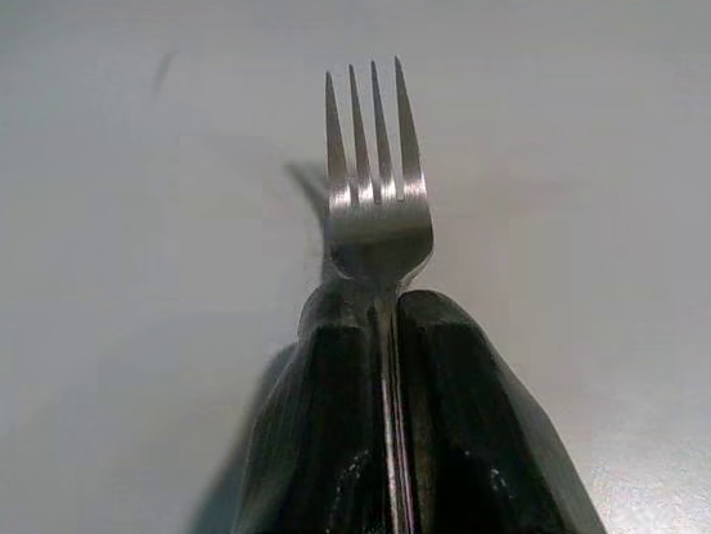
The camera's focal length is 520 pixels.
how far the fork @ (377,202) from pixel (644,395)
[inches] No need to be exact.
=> They're about 3 in apart.
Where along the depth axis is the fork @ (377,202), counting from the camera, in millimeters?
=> The camera is 124 mm from the fork @ (377,202).
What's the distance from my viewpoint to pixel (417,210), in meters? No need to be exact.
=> Pixel (417,210) sits about 0.12 m away.
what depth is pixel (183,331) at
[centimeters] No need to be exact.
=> Its depth is about 12 cm.
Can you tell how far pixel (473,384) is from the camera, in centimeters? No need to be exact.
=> Close to 7 cm.
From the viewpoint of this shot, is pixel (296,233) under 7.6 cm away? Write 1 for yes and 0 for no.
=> 0
